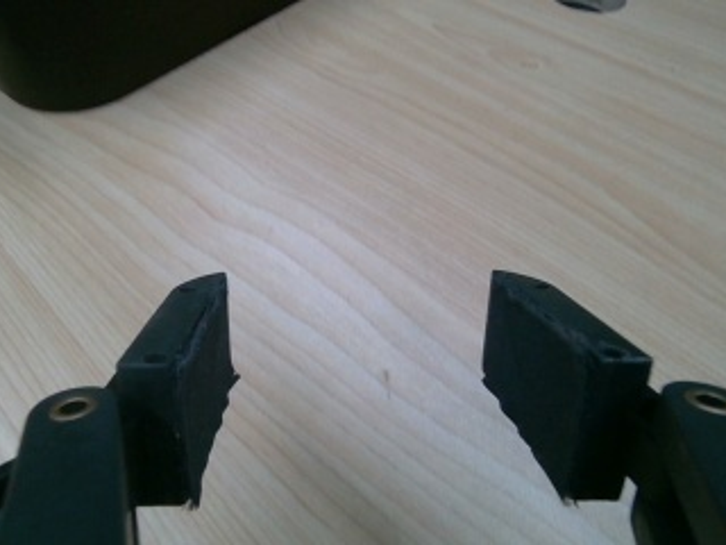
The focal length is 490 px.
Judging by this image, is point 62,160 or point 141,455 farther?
point 62,160

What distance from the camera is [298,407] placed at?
15.9 centimetres

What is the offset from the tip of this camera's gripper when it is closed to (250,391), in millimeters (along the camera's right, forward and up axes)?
(-35, 48, -33)

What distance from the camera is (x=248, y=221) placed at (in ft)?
0.660

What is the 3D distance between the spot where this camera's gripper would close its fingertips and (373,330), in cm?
6.7

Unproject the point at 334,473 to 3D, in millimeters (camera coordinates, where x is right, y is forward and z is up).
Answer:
(-9, 149, -61)

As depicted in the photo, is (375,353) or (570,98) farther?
(570,98)

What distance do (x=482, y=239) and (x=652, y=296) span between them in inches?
2.57

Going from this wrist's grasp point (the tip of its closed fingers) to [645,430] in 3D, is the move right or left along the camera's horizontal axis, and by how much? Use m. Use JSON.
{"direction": "right", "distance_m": 0.040}

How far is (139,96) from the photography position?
241 mm

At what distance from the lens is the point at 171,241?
0.192m

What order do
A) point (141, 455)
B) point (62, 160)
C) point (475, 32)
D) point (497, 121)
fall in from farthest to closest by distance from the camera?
1. point (475, 32)
2. point (497, 121)
3. point (62, 160)
4. point (141, 455)

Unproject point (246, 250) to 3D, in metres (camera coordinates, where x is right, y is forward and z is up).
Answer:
(-0.047, 0.193, 0.009)

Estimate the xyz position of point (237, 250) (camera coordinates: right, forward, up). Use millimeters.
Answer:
(-50, 192, 9)

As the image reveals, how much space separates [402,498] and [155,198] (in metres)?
0.152

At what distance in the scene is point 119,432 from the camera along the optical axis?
58 mm

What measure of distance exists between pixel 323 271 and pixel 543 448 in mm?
119

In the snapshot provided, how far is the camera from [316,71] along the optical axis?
0.263m

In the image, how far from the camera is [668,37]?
0.304 m

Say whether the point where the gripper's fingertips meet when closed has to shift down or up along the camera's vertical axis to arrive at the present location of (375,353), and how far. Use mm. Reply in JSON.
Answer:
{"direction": "down", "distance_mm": 21}

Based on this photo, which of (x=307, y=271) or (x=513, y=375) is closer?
(x=513, y=375)

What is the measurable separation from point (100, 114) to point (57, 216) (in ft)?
0.216

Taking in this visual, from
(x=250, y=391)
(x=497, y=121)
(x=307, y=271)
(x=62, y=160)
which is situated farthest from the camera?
(x=497, y=121)

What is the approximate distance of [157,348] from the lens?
69mm

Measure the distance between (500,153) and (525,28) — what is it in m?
0.115

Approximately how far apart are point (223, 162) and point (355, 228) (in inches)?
2.74

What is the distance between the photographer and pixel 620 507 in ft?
0.479
